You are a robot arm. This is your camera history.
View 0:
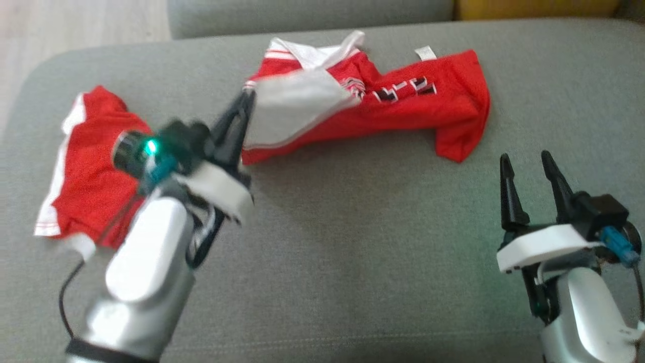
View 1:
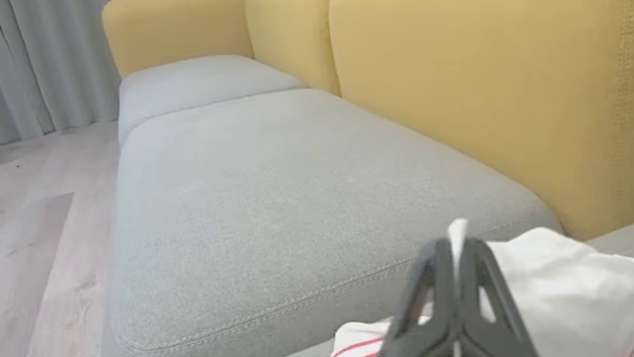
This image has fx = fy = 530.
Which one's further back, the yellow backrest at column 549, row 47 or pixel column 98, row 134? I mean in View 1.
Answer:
pixel column 98, row 134
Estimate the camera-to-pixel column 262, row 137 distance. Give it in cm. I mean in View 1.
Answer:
106.4 cm
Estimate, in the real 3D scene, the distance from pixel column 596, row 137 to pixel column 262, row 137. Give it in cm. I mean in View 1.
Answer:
63.6 cm
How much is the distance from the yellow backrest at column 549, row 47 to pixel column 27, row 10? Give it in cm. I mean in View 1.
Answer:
335.6 cm
